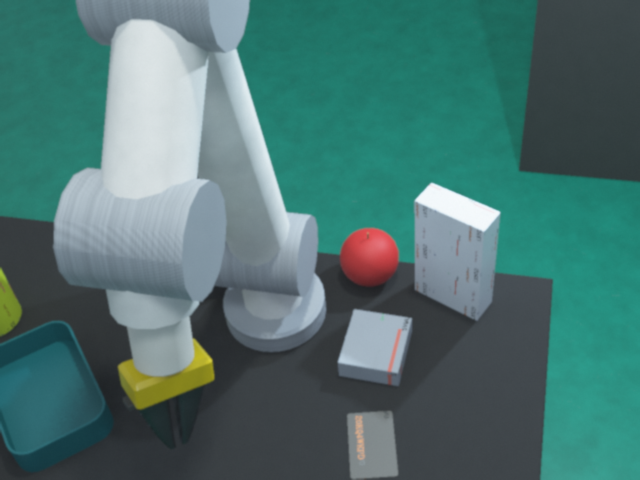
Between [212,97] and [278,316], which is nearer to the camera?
[212,97]

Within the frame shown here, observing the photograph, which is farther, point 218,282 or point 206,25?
point 218,282

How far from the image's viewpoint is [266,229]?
96.0cm

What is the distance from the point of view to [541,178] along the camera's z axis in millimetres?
2240

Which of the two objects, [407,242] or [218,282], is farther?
[407,242]

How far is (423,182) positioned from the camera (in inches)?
89.25

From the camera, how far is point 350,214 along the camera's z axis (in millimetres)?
2207

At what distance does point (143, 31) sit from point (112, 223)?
15.1cm

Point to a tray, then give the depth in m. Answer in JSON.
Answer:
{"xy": [49, 398], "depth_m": 1.082}

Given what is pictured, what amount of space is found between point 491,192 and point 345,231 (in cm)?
39.6

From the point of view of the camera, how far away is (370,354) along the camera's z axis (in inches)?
41.59

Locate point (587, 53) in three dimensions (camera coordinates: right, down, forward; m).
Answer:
(0.612, -0.426, 1.966)

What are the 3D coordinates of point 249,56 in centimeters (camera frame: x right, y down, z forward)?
(-22.5, -58.5, 274.0)

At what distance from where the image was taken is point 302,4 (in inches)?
115.36

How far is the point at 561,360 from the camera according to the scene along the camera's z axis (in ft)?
6.053

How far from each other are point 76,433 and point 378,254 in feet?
1.417

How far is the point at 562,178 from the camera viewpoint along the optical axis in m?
2.234

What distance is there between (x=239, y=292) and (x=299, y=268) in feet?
0.487
